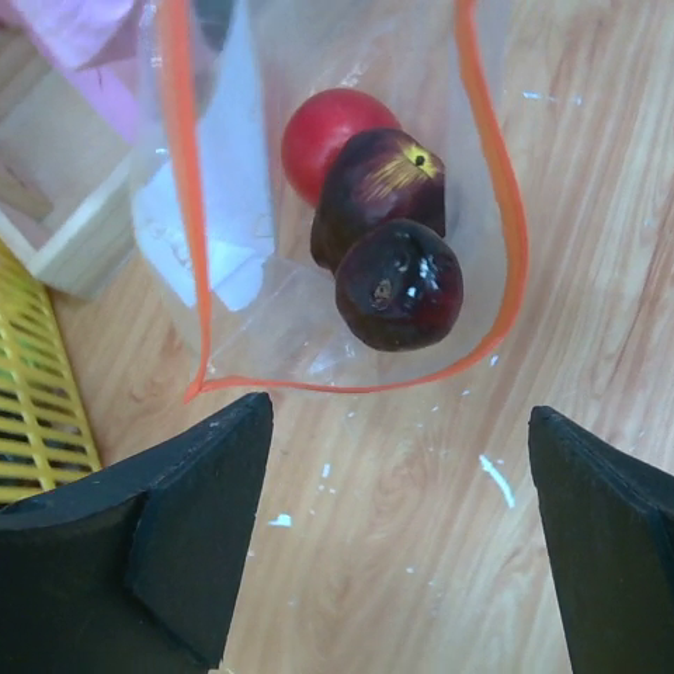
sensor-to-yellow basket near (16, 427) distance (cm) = 31
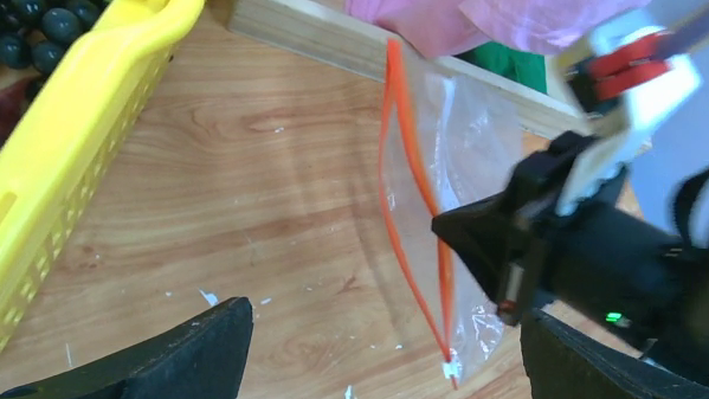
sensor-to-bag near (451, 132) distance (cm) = 48
